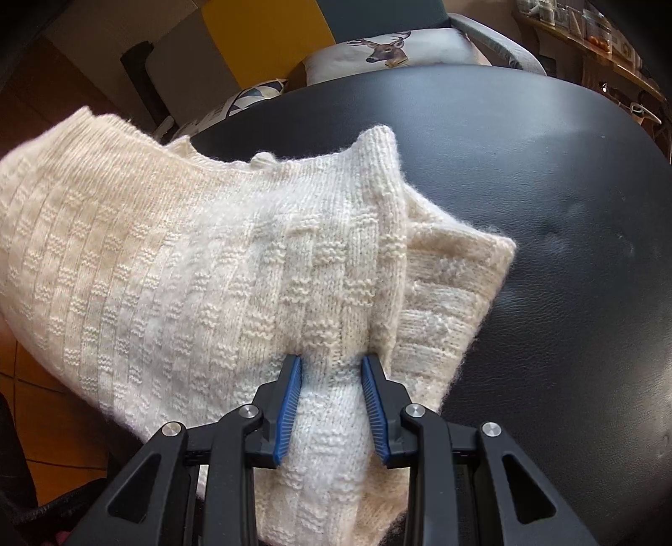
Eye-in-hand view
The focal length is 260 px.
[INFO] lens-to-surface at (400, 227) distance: 4.8 inches.
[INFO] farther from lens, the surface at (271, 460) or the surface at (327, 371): The surface at (327, 371).
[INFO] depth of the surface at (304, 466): 3.6 inches.
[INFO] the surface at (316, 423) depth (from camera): 3.9 inches.
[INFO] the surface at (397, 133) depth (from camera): 8.5 inches.
